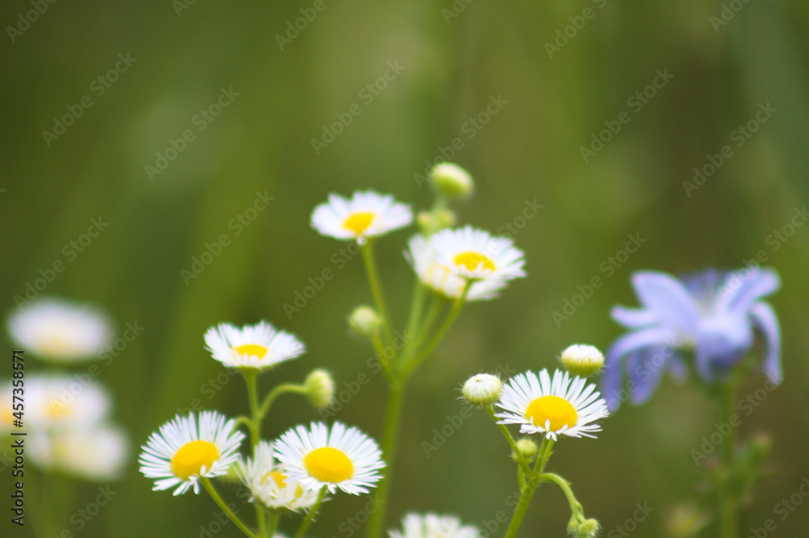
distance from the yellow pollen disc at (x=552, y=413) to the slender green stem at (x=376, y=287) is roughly 5 centimetres
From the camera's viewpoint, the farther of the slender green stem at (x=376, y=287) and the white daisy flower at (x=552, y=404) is the slender green stem.
